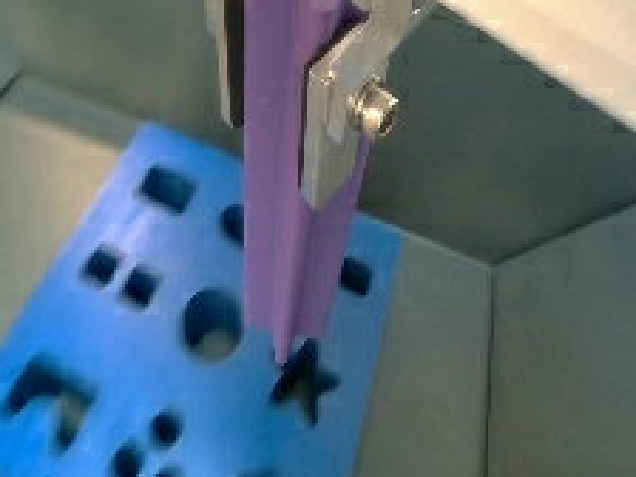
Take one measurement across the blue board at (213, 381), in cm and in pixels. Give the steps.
Real size ≈ 22.7 cm
Edges: (31, 301), (356, 445)
Apparent size = sqrt((356 - 31)^2 + (445 - 301)^2) = 355 px
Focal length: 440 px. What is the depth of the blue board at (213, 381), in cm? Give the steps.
Depth = focal length * real size / apparent size = 440 * 22.7 / 355 = 28.1 cm
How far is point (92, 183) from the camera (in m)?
0.417
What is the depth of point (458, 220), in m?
0.378
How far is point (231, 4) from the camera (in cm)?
13.0
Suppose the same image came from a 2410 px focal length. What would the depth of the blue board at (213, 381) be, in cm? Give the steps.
Depth = focal length * real size / apparent size = 2410 * 22.7 / 355 = 154.1 cm
